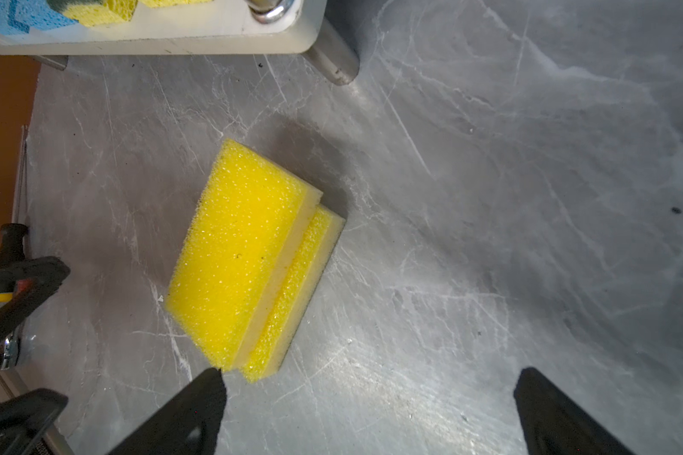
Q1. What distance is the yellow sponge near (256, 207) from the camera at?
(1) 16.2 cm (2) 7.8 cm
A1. 1

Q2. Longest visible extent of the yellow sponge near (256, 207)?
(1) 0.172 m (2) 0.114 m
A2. 2

